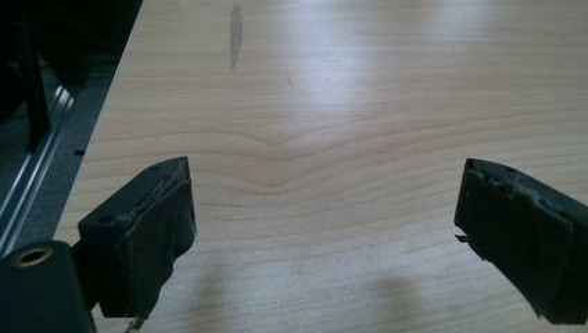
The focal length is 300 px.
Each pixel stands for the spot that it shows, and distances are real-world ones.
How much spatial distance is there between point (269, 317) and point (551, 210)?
0.282ft

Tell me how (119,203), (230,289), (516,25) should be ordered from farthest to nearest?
(516,25) → (230,289) → (119,203)

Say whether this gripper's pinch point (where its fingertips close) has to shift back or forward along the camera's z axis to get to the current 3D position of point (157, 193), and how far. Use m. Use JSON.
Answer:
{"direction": "back", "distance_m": 0.040}

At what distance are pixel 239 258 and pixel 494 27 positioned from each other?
26.4cm

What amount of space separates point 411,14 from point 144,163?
232 mm

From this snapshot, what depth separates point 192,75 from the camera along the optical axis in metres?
0.184

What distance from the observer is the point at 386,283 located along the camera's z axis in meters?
0.111

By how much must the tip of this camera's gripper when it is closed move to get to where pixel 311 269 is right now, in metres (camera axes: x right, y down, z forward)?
(-0.003, 0.031, 0.000)

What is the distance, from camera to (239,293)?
0.107 metres

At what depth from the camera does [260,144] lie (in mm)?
151

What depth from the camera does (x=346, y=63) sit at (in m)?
0.199

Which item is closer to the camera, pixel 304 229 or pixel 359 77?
pixel 304 229

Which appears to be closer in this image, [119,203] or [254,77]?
[119,203]

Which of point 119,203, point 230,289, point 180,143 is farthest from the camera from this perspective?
point 180,143

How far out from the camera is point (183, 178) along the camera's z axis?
88mm

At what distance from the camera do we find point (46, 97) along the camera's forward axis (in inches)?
41.08

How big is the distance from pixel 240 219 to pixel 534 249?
3.78 inches

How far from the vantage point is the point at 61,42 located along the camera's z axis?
104.9 cm

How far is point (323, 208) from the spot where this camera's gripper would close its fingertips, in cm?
2.0

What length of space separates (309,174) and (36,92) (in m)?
1.159

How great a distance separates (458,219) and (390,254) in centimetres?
3.3

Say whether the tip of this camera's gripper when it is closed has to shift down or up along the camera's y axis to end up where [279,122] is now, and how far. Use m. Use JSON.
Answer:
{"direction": "up", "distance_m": 0.031}

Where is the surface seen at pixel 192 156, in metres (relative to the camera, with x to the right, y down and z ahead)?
(-0.049, -0.005, 0.145)

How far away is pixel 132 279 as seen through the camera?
0.064 meters

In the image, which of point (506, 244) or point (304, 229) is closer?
point (506, 244)

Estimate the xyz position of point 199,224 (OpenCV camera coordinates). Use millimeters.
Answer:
(-39, 23, 123)

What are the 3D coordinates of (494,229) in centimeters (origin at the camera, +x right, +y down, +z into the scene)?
(5.4, 1.7, 8.0)
